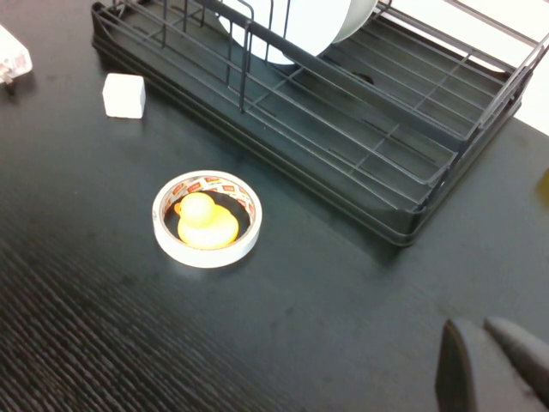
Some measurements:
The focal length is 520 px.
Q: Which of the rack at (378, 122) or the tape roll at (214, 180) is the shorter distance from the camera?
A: the tape roll
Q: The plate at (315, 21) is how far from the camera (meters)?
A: 0.582 m
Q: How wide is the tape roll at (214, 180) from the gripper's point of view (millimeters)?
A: 92 mm
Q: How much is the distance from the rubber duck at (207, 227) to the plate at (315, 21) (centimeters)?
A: 29.0 cm
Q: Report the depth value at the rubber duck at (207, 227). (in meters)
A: 0.433 m
